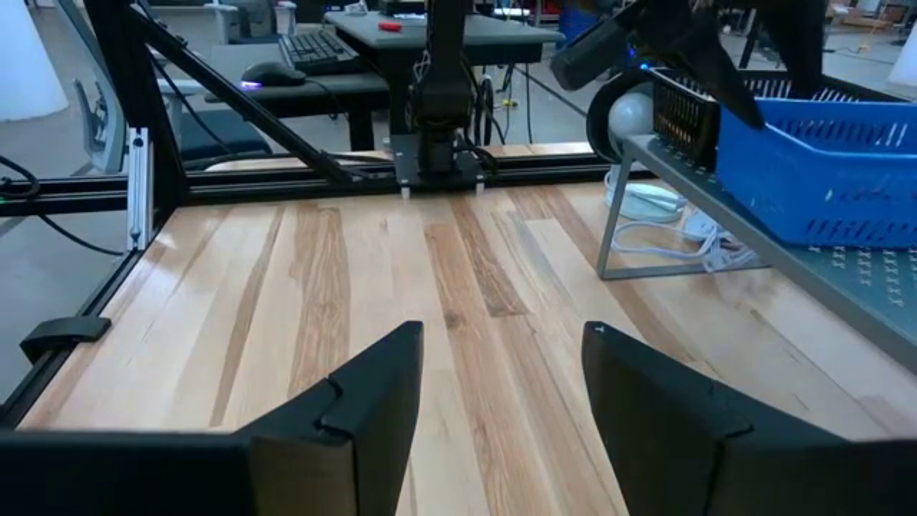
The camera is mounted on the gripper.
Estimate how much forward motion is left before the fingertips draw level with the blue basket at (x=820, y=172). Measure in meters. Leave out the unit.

0.136

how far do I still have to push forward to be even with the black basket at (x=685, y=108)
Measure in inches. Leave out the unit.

10.7

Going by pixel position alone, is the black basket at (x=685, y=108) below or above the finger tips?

above

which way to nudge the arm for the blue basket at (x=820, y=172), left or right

right

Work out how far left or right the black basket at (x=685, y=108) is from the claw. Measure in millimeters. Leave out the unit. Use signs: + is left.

-161

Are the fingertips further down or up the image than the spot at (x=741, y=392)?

up

